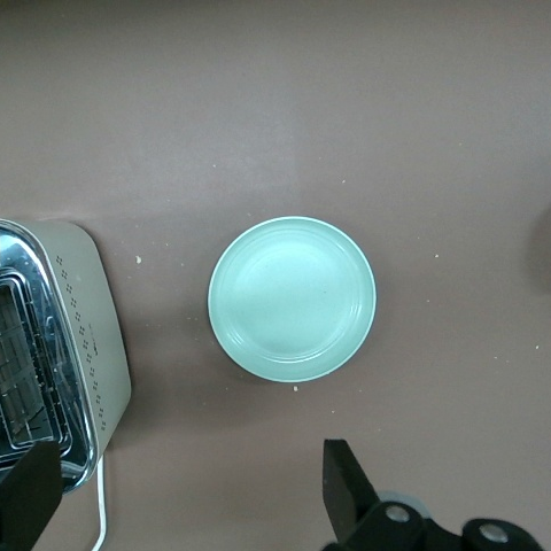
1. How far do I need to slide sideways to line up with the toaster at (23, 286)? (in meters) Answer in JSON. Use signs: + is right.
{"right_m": -0.151}
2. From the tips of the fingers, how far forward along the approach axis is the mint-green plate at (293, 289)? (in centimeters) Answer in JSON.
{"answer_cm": 38.1}
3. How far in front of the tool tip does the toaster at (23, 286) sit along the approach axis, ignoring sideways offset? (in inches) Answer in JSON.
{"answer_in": 7.9}
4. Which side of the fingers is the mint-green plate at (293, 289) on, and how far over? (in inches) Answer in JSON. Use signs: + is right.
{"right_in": 3.8}
